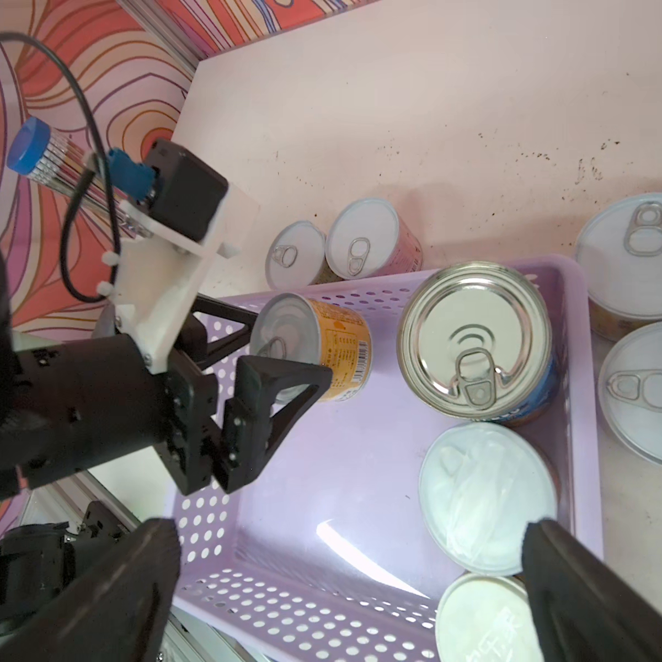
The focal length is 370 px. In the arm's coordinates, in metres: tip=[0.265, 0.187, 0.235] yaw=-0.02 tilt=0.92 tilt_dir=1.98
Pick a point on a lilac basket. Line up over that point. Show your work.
Lilac basket: pixel (317, 571)
Spot straight below the gripper: (476, 504)
Error right in the image ≈ -0.169 m
Error up in the image ≈ -0.065 m
Image right, in the arm's axes = (cos(yaw), sin(yaw)) = (cos(-0.02), sin(-0.02)) = (1.000, -0.020)
Image up, in the arm's axes = (-sin(yaw), cos(yaw)) = (0.020, 1.000)
Move = error right × image right + error up × image up = -0.169 × (1.000, -0.020) + (-0.065) × (0.020, 1.000) = (-0.170, -0.062) m
Target = tip + move = (0.265, 0.187) + (-0.170, -0.062) = (0.095, 0.125) m
Distance to move = √((-0.170)² + (-0.062)²) = 0.181 m
Already lined up (within 0.02 m)? 0.181 ≥ 0.02, so no
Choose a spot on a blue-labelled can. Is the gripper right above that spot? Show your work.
Blue-labelled can: pixel (475, 343)
Spot straight below the gripper: (476, 504)
Error right in the image ≈ 0.012 m
Error up in the image ≈ 0.081 m
Image right, in the arm's axes = (cos(yaw), sin(yaw)) = (cos(-0.02), sin(-0.02)) = (1.000, -0.020)
Image up, in the arm's axes = (-sin(yaw), cos(yaw)) = (0.020, 1.000)
Move = error right × image right + error up × image up = 0.012 × (1.000, -0.020) + 0.081 × (0.020, 1.000) = (0.014, 0.081) m
Target = tip + move = (0.265, 0.187) + (0.014, 0.081) = (0.279, 0.268) m
Distance to move = √(0.014² + 0.081²) = 0.082 m
Lined up (within 0.02 m)? 0.082 ≥ 0.02, so no
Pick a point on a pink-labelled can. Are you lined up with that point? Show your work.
Pink-labelled can: pixel (372, 246)
Spot straight below the gripper: (476, 504)
Error right in the image ≈ -0.078 m
Error up in the image ≈ 0.191 m
Image right, in the arm's axes = (cos(yaw), sin(yaw)) = (cos(-0.02), sin(-0.02)) = (1.000, -0.020)
Image up, in the arm's axes = (-sin(yaw), cos(yaw)) = (0.020, 1.000)
Move = error right × image right + error up × image up = -0.078 × (1.000, -0.020) + 0.191 × (0.020, 1.000) = (-0.074, 0.193) m
Target = tip + move = (0.265, 0.187) + (-0.074, 0.193) = (0.191, 0.380) m
Distance to move = √((-0.074)² + 0.193²) = 0.207 m
Lined up (within 0.02 m)? 0.207 ≥ 0.02, so no
